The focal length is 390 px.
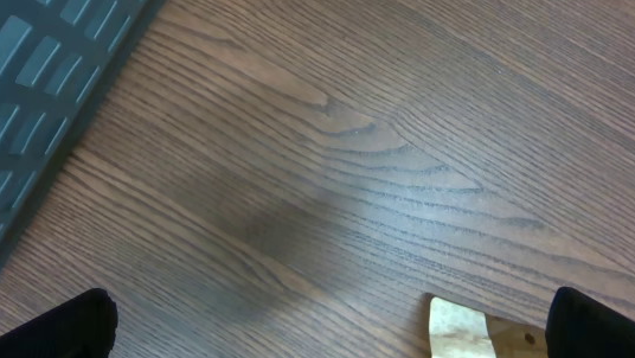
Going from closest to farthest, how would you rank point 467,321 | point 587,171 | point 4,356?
point 4,356 → point 467,321 → point 587,171

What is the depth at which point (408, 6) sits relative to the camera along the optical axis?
0.29 m

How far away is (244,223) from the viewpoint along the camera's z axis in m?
0.28

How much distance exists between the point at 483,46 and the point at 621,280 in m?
0.21

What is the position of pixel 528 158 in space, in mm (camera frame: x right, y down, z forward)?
(162, -16, 290)

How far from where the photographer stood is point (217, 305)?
0.914 ft

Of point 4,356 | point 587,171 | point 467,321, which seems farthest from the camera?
point 587,171

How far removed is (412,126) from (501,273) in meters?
0.13

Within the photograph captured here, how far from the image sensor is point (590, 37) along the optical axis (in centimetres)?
29.6

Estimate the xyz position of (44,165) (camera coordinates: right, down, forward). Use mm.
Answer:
(-175, -9, 247)

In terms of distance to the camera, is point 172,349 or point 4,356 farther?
point 172,349

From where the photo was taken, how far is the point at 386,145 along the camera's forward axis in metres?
0.29

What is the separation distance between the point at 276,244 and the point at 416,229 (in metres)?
0.10

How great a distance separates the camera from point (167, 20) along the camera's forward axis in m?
0.28

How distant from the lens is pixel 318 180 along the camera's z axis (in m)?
0.28

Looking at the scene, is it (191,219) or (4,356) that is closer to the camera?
(4,356)

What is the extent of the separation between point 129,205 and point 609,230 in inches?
14.22

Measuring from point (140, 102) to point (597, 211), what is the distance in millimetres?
355

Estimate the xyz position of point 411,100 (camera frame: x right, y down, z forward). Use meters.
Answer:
(0.071, -0.060, 0.289)

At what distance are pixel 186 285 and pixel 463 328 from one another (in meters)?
0.20

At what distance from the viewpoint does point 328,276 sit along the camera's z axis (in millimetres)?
282

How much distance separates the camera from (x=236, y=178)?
0.28 m

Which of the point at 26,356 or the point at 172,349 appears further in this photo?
the point at 172,349
